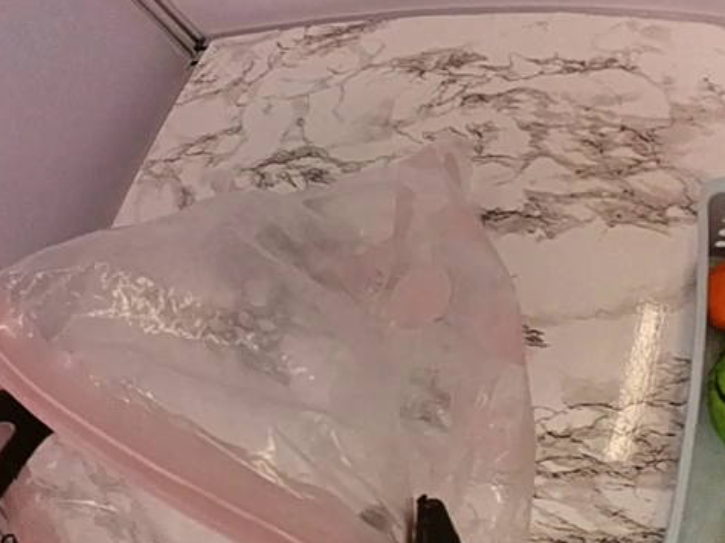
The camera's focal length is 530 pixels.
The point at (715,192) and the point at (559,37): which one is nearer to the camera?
point at (715,192)
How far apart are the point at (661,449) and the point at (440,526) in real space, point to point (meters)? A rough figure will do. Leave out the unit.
0.27
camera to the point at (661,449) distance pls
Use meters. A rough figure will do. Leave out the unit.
0.28
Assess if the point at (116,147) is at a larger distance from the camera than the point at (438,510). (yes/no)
Yes
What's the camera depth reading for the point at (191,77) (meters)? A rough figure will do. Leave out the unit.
0.69
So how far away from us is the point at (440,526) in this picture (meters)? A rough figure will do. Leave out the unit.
0.08
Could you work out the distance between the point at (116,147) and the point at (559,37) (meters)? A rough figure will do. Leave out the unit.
0.61
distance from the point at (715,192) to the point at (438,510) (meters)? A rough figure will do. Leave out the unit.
0.26
